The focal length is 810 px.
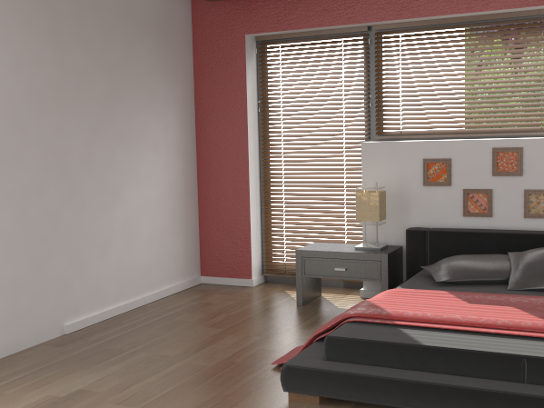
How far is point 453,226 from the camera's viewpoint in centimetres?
602

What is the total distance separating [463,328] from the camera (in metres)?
4.04

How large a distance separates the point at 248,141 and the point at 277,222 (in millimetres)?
739

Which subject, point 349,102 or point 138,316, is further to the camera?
point 349,102

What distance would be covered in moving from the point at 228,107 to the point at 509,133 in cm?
223

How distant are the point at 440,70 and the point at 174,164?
2.21 m

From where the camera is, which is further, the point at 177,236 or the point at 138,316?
the point at 177,236

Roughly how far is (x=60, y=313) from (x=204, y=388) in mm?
1547

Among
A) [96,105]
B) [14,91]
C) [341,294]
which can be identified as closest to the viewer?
[14,91]

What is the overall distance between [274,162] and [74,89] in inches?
80.3

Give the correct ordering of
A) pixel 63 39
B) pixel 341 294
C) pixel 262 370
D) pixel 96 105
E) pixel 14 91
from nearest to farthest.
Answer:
pixel 262 370 → pixel 14 91 → pixel 63 39 → pixel 96 105 → pixel 341 294

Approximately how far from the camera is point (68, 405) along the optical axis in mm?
3918

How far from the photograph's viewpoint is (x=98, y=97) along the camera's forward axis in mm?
5631

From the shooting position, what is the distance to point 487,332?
398 cm

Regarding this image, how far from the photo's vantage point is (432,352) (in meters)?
3.80

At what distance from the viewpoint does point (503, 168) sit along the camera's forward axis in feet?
19.1

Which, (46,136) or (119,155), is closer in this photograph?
(46,136)

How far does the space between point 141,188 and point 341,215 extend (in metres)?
1.67

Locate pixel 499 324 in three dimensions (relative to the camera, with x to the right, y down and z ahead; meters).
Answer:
(1.10, 0.59, 4.03)

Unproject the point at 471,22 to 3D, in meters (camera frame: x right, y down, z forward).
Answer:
(1.47, -1.34, 6.12)

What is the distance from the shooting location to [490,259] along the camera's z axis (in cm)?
532

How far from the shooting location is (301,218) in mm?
6803

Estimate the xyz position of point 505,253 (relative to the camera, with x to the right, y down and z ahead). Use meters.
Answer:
(1.59, 0.34, 5.70)
